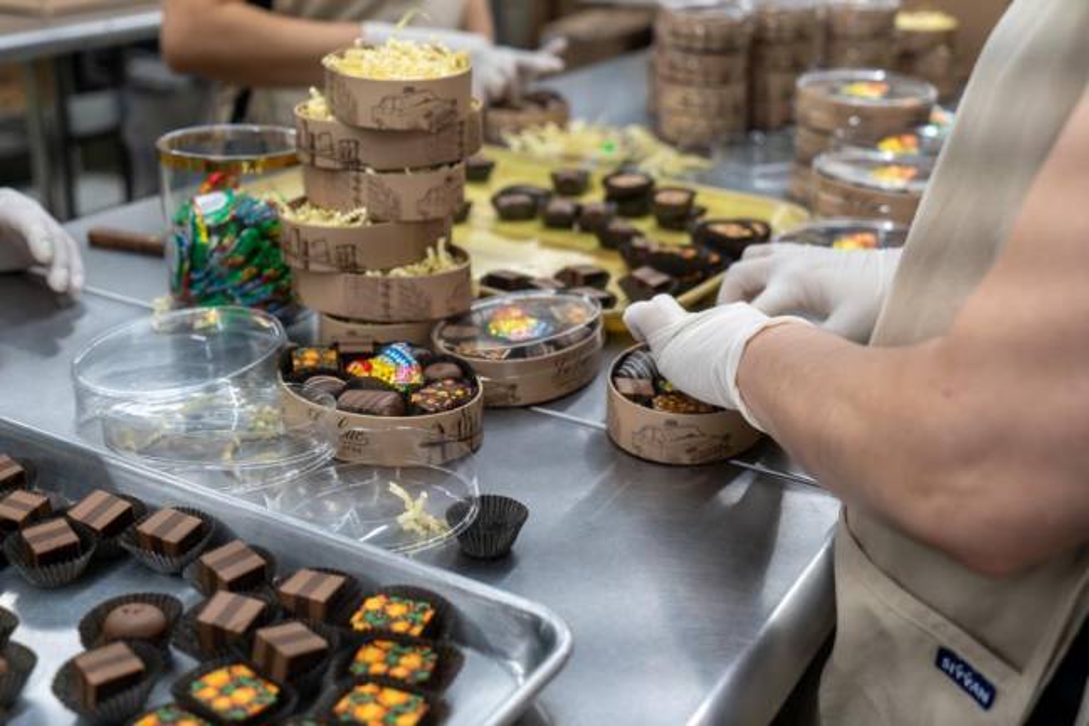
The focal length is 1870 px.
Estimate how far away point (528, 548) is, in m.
0.993
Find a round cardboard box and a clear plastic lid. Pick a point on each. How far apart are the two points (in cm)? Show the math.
Round cardboard box: at (385, 143), depth ≈ 111.6 cm
Clear plastic lid: at (382, 503), depth ≈ 101.6 cm
Offset across the image ≈ 20.7 cm
Depth offset = 111.6 − 101.6 = 10.0 cm
Total distance = √(offset across the image² + depth offset²) = √(20.7² + 10.0²) = 23.0 cm
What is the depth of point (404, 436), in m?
1.032
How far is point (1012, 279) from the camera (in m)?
0.810
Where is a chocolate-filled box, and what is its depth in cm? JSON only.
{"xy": [528, 345], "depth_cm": 113.2}
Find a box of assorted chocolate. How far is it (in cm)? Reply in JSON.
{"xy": [394, 402], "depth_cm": 104.9}
